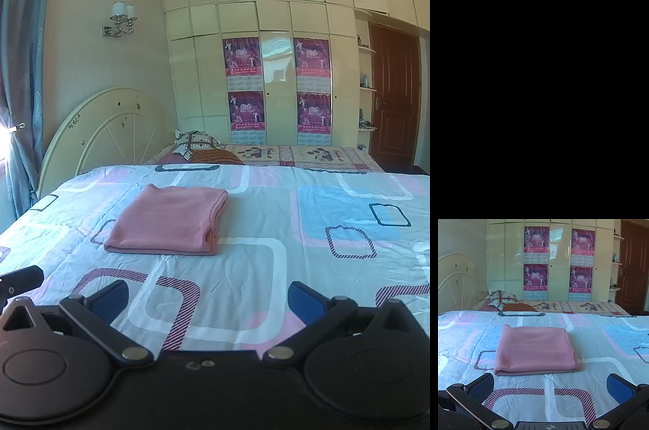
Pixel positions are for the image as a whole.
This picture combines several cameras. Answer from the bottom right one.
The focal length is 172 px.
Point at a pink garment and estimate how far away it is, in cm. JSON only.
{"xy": [536, 350], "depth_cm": 54.3}
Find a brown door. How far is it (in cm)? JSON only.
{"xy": [633, 266], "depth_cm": 321.3}
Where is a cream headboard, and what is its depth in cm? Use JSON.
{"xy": [443, 287], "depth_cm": 118.5}
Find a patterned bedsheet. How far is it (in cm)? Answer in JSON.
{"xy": [597, 339], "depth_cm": 67.4}
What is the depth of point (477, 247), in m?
1.98
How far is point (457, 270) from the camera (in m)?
1.42
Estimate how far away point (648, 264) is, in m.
3.22
